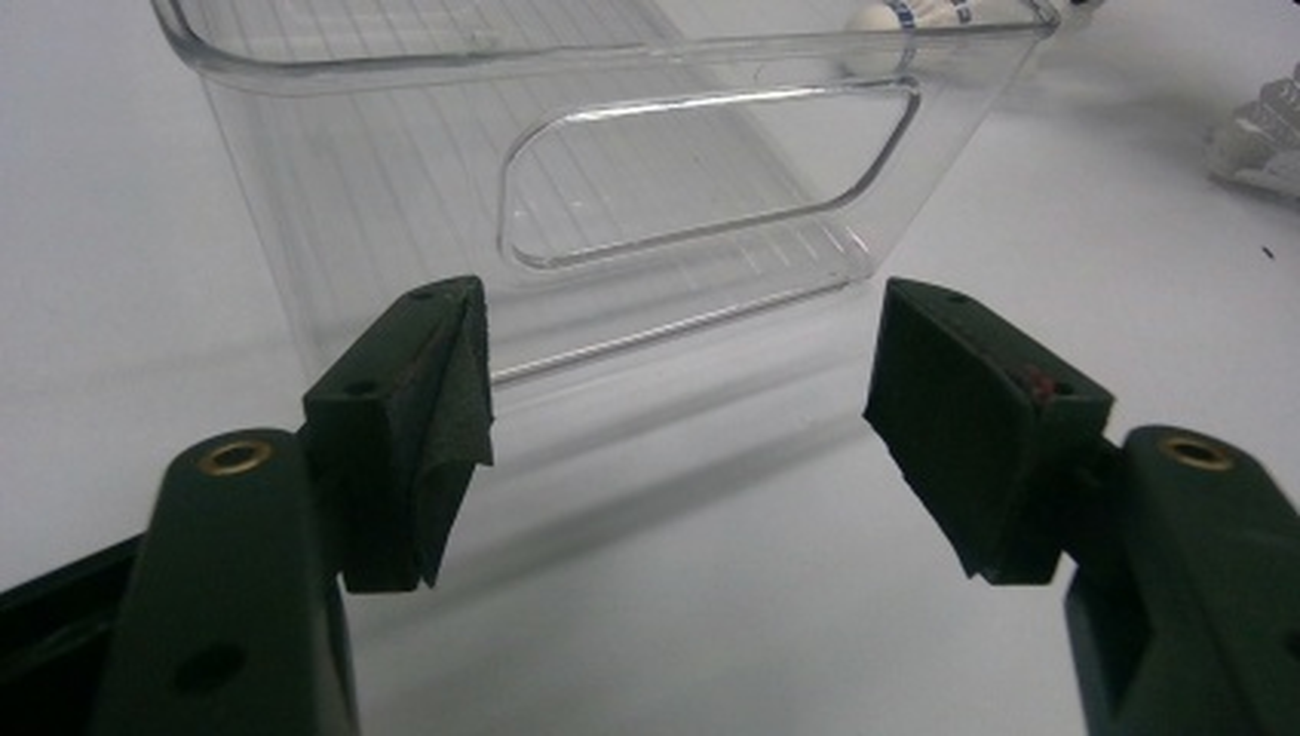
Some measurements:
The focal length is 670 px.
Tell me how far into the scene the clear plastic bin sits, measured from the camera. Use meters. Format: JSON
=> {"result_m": 0.199}
